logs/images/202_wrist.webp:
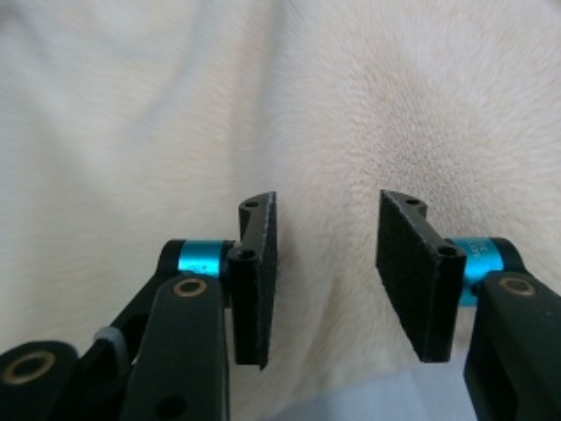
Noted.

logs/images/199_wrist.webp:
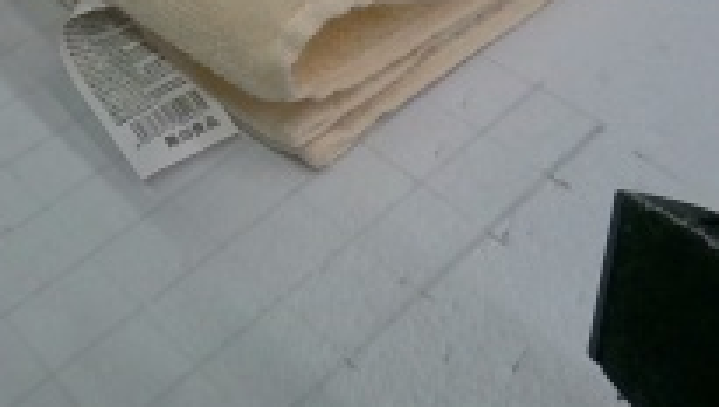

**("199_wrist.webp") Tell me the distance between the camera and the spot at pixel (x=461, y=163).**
19.8 cm

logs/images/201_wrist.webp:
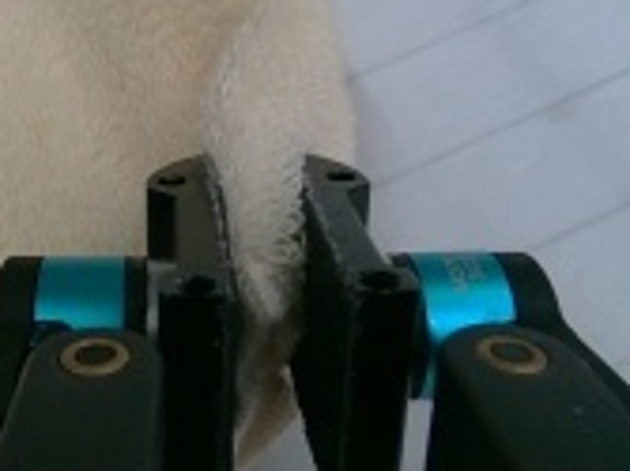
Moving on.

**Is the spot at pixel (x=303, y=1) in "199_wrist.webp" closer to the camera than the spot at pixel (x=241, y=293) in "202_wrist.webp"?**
No

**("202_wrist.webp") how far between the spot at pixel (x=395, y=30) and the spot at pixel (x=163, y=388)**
20.0 cm

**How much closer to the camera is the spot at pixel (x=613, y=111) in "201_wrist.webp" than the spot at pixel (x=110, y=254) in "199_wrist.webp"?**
3.0 cm

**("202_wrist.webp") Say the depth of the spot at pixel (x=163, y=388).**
4.8 cm

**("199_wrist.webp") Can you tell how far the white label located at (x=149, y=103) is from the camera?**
19.1 cm

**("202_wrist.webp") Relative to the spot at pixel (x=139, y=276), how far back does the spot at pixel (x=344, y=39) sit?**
3.4 cm

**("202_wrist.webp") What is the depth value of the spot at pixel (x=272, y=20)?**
20.6 cm

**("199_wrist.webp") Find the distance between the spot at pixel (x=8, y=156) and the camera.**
18.5 cm

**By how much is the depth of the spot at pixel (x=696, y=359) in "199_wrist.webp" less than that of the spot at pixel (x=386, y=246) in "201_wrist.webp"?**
3.8 cm

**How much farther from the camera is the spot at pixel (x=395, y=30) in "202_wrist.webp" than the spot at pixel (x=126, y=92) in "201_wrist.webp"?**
7.1 cm

